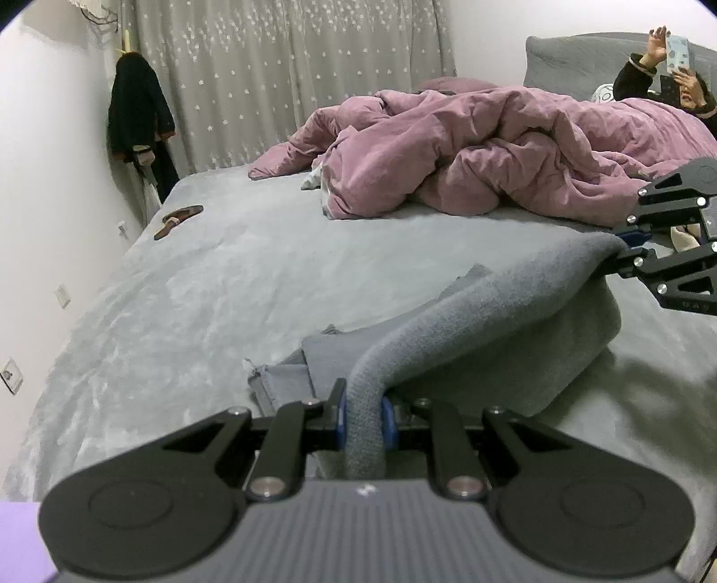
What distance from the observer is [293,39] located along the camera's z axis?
1.75 meters

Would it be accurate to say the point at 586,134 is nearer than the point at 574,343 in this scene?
No

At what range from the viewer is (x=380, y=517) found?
5.2 centimetres

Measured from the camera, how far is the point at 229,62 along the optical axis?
1715mm

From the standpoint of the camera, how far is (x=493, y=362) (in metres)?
0.17

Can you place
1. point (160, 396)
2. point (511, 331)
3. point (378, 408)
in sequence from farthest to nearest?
point (160, 396), point (511, 331), point (378, 408)

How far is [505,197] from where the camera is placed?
54.2cm

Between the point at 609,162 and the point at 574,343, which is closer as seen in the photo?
the point at 574,343

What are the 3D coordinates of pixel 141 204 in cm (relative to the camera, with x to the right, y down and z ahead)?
(-166.1, -76.7, 197.3)

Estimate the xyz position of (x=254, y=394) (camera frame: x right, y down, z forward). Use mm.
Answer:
(-96, 73, 268)

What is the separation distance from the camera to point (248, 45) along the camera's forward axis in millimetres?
1699

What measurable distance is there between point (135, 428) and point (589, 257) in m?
0.38

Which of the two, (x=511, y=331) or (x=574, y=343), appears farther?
(x=574, y=343)

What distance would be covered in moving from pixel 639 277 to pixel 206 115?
8.238 feet

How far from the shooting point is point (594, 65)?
109.1cm

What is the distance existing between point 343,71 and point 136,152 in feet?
5.12

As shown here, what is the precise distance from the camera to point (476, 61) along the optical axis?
2033mm

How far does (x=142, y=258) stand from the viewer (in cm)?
58.0

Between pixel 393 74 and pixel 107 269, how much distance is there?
2415mm

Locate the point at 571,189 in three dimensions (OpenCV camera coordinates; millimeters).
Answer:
(327, -190, 436)

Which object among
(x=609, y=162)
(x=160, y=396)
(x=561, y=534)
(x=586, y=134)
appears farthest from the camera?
(x=586, y=134)

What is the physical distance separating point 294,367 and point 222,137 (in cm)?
233.9

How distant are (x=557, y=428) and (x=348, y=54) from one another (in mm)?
2645
